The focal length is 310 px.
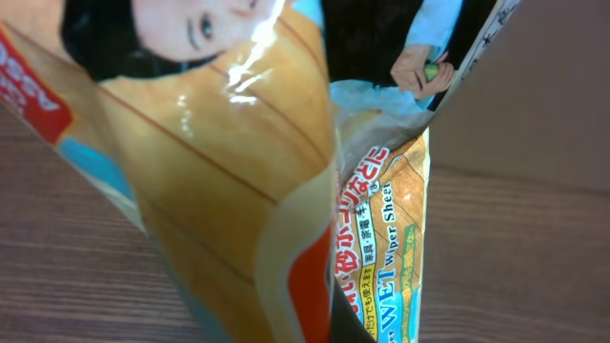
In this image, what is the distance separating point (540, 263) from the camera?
0.272 meters

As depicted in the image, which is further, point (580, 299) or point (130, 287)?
point (580, 299)

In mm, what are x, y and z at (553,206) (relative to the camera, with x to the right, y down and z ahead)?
(253, 36, 308)

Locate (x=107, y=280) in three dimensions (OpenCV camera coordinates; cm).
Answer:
(-13.8, 7.8, 21.7)

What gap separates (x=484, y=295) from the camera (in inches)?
9.84

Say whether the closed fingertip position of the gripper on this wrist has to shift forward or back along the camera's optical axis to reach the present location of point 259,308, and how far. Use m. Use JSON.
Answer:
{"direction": "back", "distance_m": 0.035}

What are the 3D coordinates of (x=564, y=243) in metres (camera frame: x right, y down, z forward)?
(0.246, 0.069, 0.287)

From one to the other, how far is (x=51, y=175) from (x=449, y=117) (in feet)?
1.148

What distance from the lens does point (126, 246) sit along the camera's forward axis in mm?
230

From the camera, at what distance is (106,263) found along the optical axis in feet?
0.729

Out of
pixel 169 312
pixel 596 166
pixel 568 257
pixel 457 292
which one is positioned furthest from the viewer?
pixel 596 166

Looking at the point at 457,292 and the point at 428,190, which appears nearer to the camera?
the point at 457,292

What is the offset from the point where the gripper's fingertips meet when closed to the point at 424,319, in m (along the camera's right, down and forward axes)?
(0.093, 0.079, 0.138)

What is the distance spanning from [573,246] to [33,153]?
1.602ft

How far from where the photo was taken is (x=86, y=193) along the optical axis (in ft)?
0.811

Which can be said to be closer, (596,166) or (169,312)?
(169,312)

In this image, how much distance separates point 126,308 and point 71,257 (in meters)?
0.057

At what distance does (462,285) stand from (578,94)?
0.205m

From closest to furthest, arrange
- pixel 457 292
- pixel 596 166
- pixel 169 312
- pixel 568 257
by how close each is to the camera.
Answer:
pixel 169 312 < pixel 457 292 < pixel 568 257 < pixel 596 166

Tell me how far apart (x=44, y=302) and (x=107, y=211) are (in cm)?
6.9

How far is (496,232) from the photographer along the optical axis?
0.925 feet

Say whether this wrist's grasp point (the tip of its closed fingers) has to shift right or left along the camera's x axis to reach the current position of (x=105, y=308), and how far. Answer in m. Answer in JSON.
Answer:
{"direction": "left", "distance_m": 0.133}

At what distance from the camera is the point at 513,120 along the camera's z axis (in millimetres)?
293

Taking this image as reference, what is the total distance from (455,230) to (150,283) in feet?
0.836

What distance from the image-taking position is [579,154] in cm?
31.4

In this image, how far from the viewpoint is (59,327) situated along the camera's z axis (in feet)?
0.651

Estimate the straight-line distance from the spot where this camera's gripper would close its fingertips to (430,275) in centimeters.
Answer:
19.7
